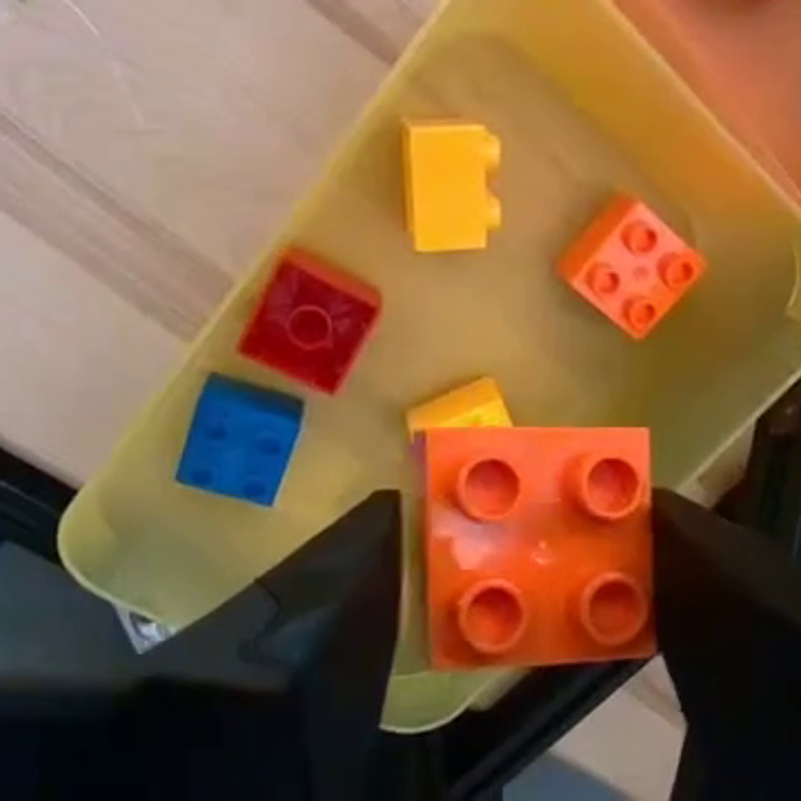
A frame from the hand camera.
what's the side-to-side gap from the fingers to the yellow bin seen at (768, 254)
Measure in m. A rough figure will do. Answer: 0.08 m right
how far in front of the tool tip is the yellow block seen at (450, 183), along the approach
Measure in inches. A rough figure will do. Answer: 4 in
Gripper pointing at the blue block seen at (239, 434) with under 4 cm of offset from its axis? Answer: no
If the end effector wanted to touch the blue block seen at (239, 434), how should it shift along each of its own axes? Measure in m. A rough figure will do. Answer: 0.08 m left; 0.03 m down; 0.11 m forward
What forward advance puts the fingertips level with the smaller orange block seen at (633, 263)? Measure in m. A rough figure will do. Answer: 0.12 m
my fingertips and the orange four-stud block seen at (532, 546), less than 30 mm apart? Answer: yes
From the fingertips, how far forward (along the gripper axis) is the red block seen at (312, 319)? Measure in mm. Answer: 110 mm
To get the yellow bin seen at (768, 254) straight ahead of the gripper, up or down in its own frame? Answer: up
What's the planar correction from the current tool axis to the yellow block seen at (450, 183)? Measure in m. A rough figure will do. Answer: 0.01 m left; 0.04 m up
